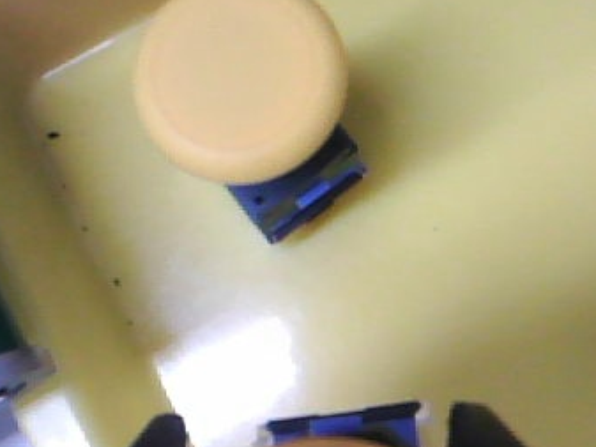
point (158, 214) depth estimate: 23.5 cm
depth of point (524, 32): 23.4 cm
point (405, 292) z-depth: 22.6 cm
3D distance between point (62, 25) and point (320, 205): 8.4 cm
